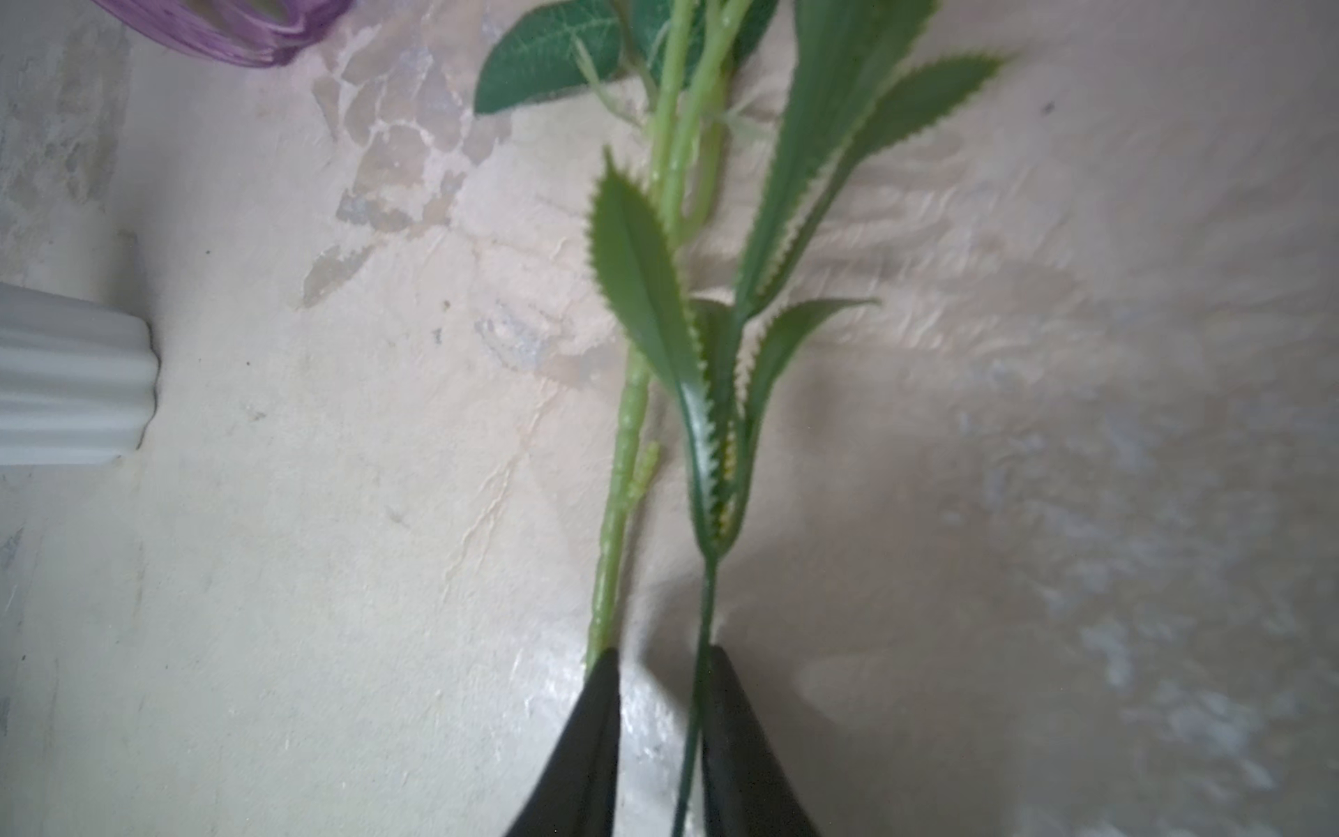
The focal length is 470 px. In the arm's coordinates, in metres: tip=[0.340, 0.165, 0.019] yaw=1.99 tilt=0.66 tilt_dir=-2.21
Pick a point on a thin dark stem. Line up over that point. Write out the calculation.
Thin dark stem: at (705, 601)
Spot straight below the gripper: (680, 664)
Gap right in the picture: about 0.009 m
Gap up in the picture: about 0.016 m
Picture right, in the arm's axes = (cos(yaw), sin(yaw)) = (cos(1.99), sin(1.99)) = (-0.407, 0.913)
Picture up, in the arm's axes = (-sin(yaw), cos(yaw)) = (-0.913, -0.407)
Move = gap right * picture right + gap up * picture up = 0.009 * (-0.407, 0.913) + 0.016 * (-0.913, -0.407) = (-0.018, 0.002) m
Target = tip + move = (0.340, 0.165) + (-0.018, 0.002) = (0.322, 0.167) m
Distance to move = sqrt((-0.018)^2 + 0.002^2) = 0.018 m
Lined up already (within 0.02 m)? 0.018 < 0.02, so yes
